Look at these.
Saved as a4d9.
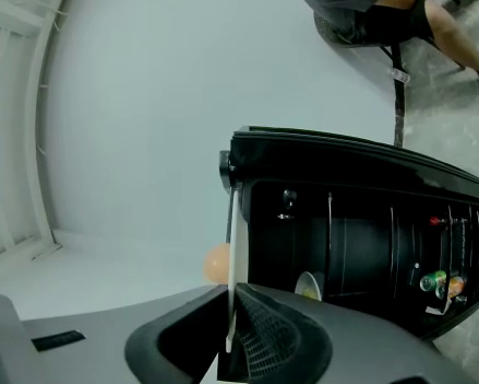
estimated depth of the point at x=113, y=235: 39 inches.
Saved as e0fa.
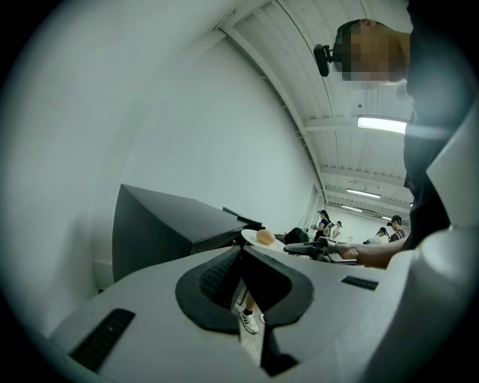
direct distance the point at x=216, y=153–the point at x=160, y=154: 18 inches.
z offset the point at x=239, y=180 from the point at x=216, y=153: 9 inches.
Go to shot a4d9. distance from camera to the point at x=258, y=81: 30 inches.
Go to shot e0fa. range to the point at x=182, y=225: 7 inches.
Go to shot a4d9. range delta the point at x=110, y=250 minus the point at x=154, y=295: 10 inches.
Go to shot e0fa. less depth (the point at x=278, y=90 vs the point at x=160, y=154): The point at x=160, y=154.
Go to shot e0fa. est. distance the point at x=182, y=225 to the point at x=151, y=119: 32 inches.
